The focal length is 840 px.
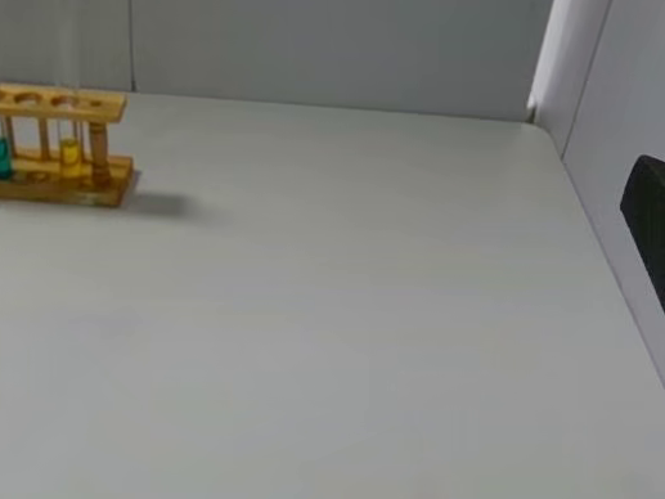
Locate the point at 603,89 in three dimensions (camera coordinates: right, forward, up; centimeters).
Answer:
(22.4, 72.5, 13.4)

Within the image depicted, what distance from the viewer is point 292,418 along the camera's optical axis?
0.510m

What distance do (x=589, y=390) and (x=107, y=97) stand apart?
40.8 centimetres

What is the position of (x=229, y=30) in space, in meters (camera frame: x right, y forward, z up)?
(-0.102, 0.808, 0.215)

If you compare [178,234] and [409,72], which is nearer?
[178,234]

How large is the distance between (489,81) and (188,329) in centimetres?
43.7

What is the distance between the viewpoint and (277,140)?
2.609 feet

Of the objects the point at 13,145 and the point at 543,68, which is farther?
the point at 543,68

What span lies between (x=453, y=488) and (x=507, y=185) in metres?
0.356

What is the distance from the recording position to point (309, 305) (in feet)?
1.973

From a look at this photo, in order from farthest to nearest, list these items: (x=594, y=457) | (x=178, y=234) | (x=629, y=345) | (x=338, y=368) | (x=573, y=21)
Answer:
(x=573, y=21) > (x=178, y=234) > (x=629, y=345) > (x=338, y=368) > (x=594, y=457)

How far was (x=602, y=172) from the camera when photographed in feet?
2.342

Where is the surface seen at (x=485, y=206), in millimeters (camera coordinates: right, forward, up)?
(129, 737, 37)

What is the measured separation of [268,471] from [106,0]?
0.517 meters

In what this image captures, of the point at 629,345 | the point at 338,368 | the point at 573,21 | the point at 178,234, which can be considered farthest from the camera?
the point at 573,21

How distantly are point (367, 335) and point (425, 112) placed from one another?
1.160 ft

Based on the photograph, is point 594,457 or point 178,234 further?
point 178,234

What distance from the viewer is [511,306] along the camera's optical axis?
0.626m

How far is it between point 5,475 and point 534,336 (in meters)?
0.359

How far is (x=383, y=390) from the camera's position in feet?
1.767

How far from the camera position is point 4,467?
0.451 metres

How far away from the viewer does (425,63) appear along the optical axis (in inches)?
32.76

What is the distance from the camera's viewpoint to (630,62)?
0.669 m
